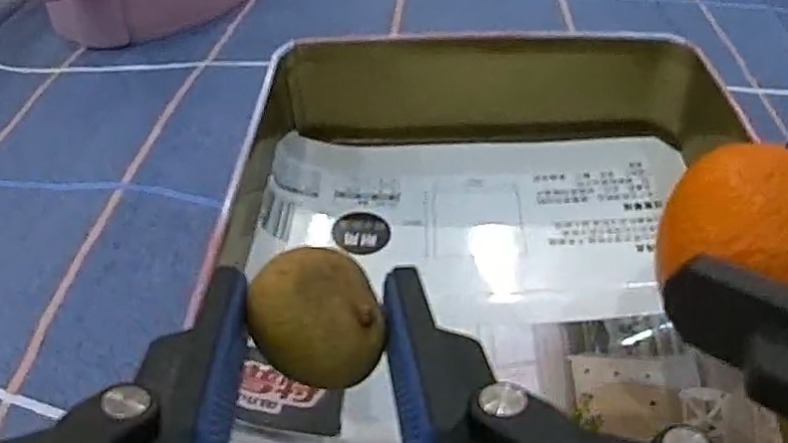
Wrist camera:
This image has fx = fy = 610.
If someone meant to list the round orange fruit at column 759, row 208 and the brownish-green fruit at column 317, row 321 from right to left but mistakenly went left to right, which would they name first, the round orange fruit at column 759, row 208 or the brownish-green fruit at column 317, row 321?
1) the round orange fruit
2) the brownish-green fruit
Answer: 2
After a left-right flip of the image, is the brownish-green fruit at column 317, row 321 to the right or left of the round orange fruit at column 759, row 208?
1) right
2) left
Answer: 1
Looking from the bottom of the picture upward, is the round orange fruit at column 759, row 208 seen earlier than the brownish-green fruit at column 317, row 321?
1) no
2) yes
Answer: 1
